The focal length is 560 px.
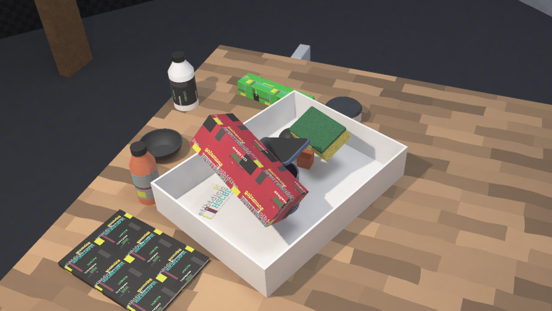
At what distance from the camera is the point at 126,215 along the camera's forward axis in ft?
3.515

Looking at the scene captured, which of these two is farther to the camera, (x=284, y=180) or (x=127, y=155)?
(x=127, y=155)

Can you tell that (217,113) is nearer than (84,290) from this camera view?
No

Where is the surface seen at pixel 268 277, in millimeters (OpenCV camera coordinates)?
(-12, 198, 903)

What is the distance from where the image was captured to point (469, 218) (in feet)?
3.437

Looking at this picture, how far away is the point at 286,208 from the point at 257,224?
0.386 feet

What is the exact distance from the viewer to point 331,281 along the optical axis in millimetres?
952

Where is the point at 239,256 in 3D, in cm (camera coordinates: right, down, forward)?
(-6.1, 16.7, 92.5)

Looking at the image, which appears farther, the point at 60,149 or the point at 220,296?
the point at 60,149

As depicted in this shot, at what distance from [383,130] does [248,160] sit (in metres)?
0.427

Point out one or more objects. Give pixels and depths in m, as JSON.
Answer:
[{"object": "card", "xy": [211, 200], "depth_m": 1.102}, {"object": "cube", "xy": [305, 159], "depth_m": 1.146}, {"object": "sponge", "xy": [320, 132], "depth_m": 1.096}, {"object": "box", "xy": [248, 168], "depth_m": 0.947}]

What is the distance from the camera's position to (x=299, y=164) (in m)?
1.162

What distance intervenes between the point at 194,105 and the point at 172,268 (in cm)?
48.7

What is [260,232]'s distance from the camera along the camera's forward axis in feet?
3.400

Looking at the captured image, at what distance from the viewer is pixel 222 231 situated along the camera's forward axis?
1042mm

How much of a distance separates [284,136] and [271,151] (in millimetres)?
98

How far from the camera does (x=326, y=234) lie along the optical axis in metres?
0.996

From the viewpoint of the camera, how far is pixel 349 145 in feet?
3.970
